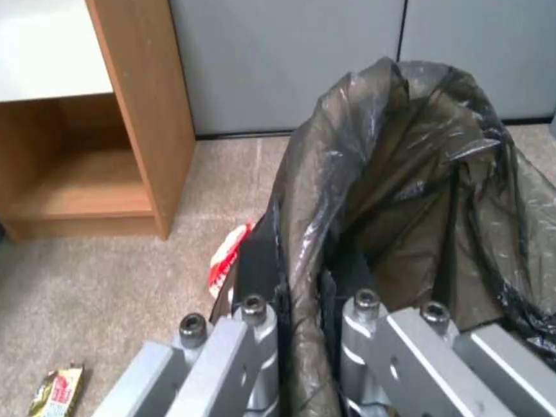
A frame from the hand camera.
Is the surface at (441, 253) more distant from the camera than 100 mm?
Yep.
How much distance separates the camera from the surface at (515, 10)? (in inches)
Roughly 30.1 in.
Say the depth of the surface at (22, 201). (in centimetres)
Approximately 73.3 cm.
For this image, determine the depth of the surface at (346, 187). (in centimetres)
It's roughly 12.1 cm from the lens.
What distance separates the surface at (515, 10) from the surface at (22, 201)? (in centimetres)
That's roughly 121.7 cm.
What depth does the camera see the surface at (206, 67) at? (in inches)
The camera is 34.1 in from the surface at (206, 67).
